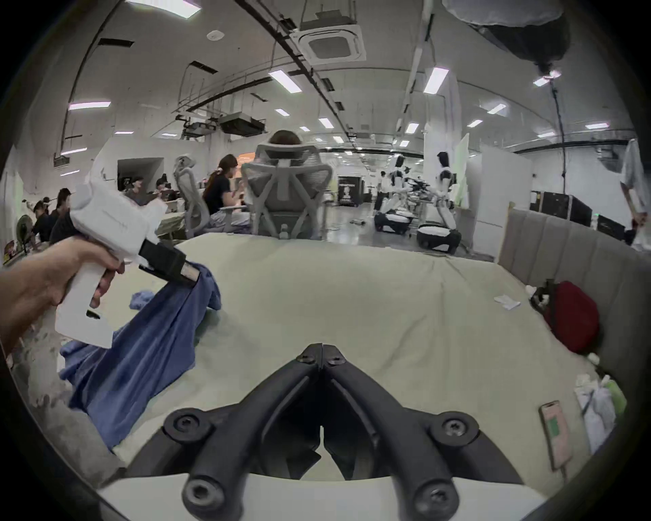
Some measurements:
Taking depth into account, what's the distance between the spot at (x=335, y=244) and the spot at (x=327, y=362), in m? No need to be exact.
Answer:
0.98
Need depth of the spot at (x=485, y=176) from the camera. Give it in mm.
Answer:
2064
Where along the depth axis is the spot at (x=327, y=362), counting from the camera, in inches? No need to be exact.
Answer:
3
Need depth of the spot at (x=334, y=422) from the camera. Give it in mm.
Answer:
72
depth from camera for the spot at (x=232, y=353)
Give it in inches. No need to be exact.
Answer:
13
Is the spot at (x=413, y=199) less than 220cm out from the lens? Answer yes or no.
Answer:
no
